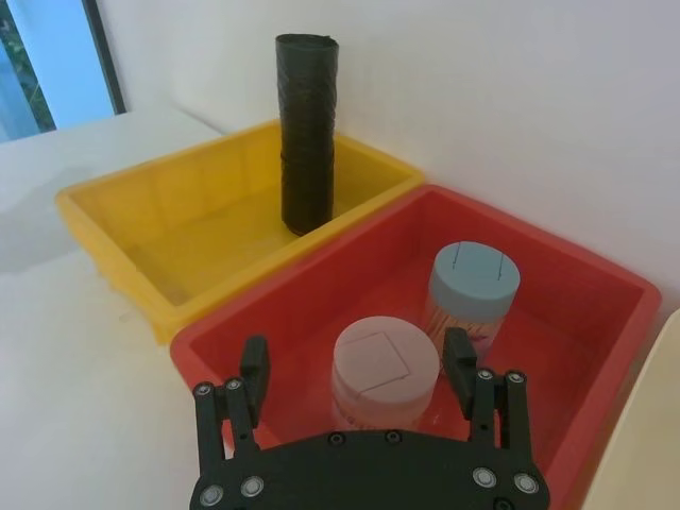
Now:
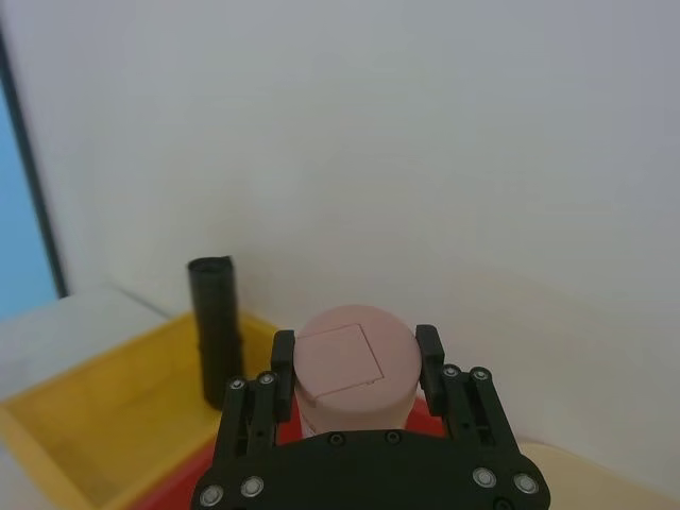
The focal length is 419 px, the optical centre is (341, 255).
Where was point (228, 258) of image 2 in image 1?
[329, 37]
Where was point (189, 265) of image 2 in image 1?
[277, 38]
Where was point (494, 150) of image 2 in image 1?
out of view
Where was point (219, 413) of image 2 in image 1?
[300, 239]
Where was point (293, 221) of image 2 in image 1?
out of view
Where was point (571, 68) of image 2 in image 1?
out of view
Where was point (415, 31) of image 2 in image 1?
out of view
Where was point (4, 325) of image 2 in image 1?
[65, 132]
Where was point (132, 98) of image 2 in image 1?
out of view
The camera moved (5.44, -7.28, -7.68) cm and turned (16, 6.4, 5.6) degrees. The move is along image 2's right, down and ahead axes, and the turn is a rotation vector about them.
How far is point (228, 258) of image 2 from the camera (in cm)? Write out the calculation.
In image 1: (329, 37)
Lens distortion: small
Without the rotation = (329, 37) rotated by (-16, -6.4, -5.6) degrees = (271, 172)
Shift in y = 172 - 258 = -86 px
Pixels from centre = 172 - 255 = -83 px
Depth = (focal length * move down - pixels from centre * move ahead) / shift = (419 * (-7.28) - (-83) * (-7.68)) / (-86) = (-3050.32 - 637.44) / (-86) = -3687.76 / (-86) = 42.9 cm
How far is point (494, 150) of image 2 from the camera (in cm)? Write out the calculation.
In image 1: out of view, so can't triangulate
Estimated depth ~ 28.1 cm
